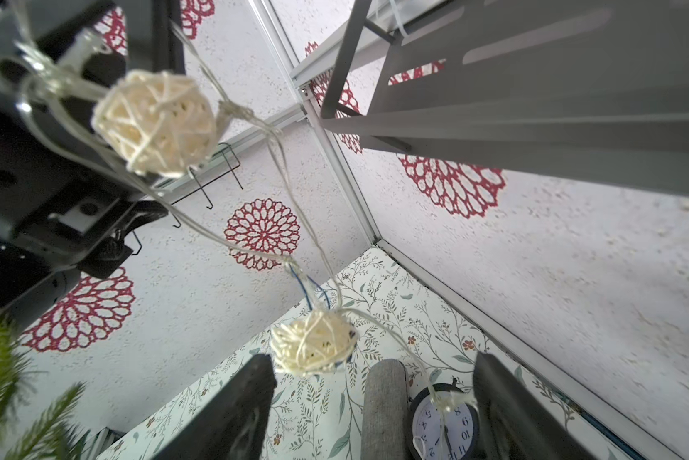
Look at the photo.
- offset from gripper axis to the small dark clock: right 85 mm and down 262 mm
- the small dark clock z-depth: 305 mm
